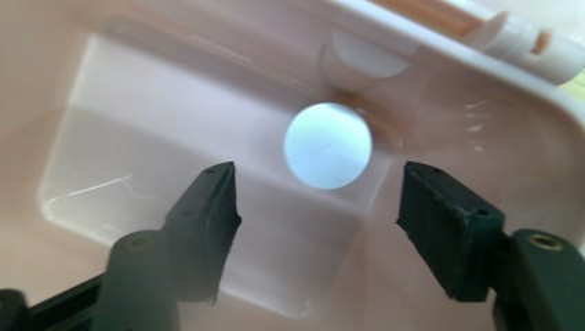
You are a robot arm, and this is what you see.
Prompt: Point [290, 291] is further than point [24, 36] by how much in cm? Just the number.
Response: 5

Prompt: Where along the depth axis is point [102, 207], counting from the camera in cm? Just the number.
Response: 20

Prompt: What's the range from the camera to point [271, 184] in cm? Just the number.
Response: 20

